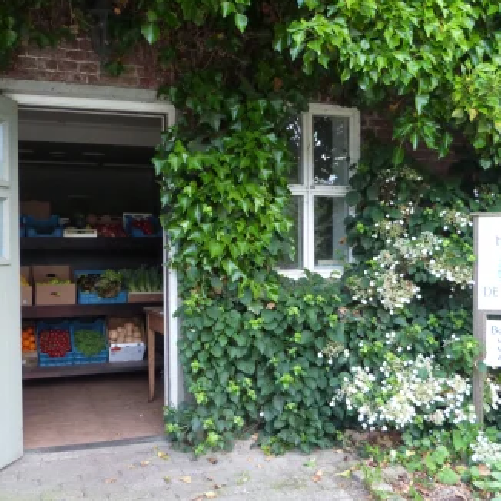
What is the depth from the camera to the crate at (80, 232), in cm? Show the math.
Opposite edges: (62, 232), (97, 232)
True size parallel to the image plane ≈ 30.5 cm
Size in pixels = 97 − 62 = 35 px
Focal length ≈ 590 px
Distance from the camera = focal length × true size / size in pixels = 590 × 30.5 / 35 = 514.1 cm
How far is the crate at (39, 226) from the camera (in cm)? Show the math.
Opposite edges: (21, 226), (61, 225)
True size parallel to the image plane ≈ 34.3 cm
Size in pixels = √((61 − 21)² + (226 − 225)²) = 40 px
Distance from the camera = focal length × true size / size in pixels = 590 × 34.3 / 40 = 505.9 cm
